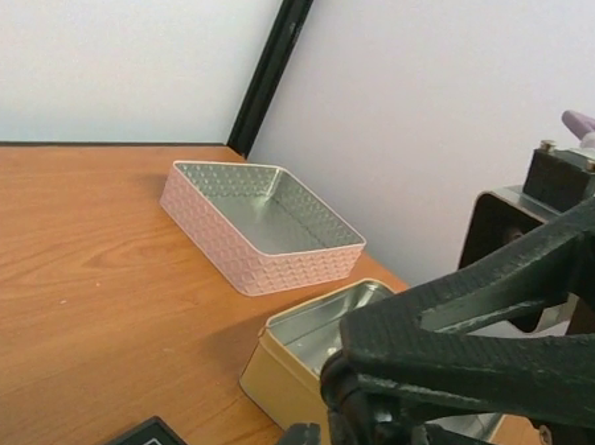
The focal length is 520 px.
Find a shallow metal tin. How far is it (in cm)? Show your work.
Location: (267, 233)
Endpoints: (185, 161), (321, 282)
Size in pixels = sqrt((321 - 185)^2 + (282 - 161)^2) = 182 px
Actual size: about 19.9 cm
Distance = focal length * actual size / size in pixels = 520 * 19.9 / 182 = 56.9 cm
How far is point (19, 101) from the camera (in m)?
0.541
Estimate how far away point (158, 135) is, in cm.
72.1
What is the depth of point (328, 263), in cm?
56.7
